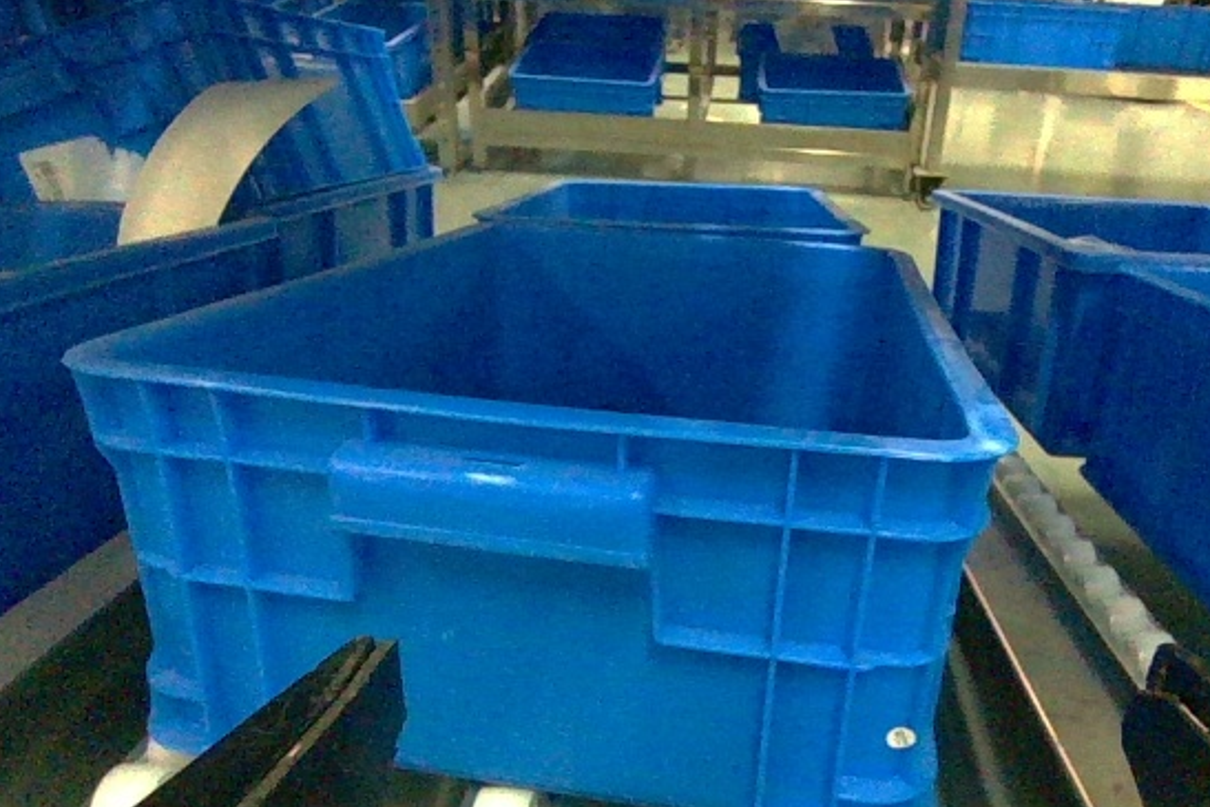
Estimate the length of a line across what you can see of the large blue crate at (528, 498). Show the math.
True size ≈ 30.7 cm
Endpoints: (93, 426), (957, 569)
Size in the image = √((957 − 93)² + (569 − 426)²) = 876 px
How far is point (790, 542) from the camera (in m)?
0.290
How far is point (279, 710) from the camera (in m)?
0.084
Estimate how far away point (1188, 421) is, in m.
0.551
